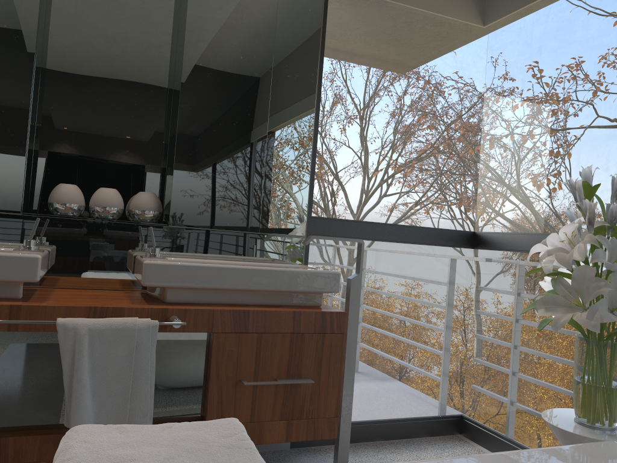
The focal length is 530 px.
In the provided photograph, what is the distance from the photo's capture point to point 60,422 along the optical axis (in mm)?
1708

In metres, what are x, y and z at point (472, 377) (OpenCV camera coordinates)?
(15.33, 14.14, 50.08)

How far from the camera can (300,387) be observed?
197cm

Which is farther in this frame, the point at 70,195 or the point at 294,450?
the point at 294,450

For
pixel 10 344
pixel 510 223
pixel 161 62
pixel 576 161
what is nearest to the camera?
pixel 10 344

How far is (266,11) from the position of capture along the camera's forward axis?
2.38m

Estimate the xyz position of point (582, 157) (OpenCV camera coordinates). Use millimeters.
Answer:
(2296, -578, 4471)

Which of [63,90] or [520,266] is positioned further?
[520,266]

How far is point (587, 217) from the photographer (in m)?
1.55

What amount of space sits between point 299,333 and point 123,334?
2.07 ft

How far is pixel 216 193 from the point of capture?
230 cm

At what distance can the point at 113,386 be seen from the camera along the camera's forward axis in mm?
1637

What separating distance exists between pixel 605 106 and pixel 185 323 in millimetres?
3998

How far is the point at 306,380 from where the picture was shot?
76.2 inches

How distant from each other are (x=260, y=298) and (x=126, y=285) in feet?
1.91

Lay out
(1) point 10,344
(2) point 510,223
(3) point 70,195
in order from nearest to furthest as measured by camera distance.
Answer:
(1) point 10,344, (3) point 70,195, (2) point 510,223

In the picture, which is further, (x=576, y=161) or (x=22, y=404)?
(x=576, y=161)

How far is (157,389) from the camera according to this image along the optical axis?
182cm

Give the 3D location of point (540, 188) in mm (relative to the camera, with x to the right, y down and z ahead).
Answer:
(4752, -762, 10959)

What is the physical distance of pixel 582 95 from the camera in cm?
454

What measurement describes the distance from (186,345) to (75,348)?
0.38 metres

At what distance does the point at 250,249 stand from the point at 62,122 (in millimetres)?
966

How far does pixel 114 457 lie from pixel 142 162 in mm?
1805
